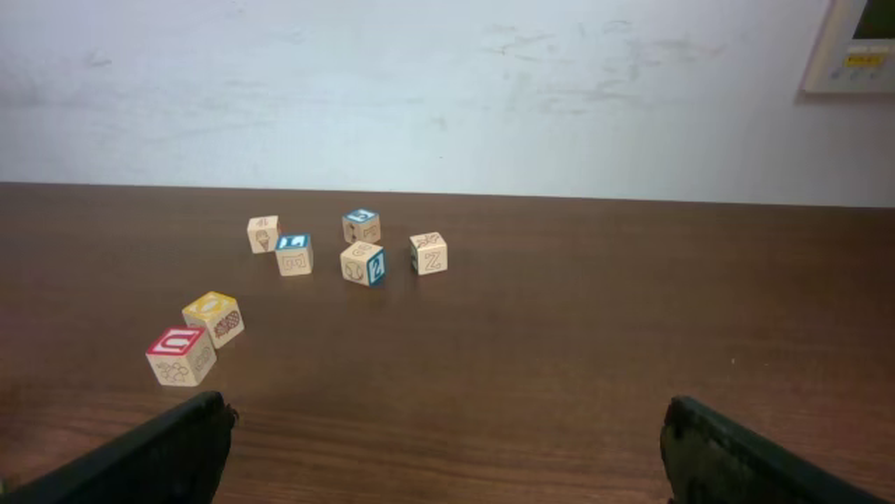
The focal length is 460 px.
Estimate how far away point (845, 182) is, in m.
0.559
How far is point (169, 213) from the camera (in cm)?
59.6
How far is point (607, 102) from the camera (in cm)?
54.6
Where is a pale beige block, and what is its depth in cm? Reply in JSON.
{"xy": [427, 244], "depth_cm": 44.5}
